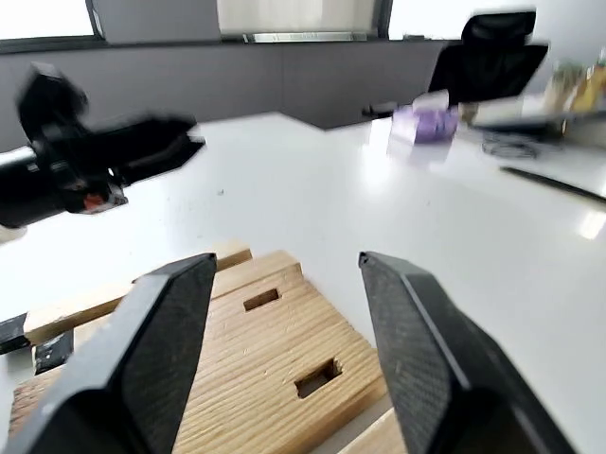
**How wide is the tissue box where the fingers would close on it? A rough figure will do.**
8 cm

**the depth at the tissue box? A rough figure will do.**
66 cm

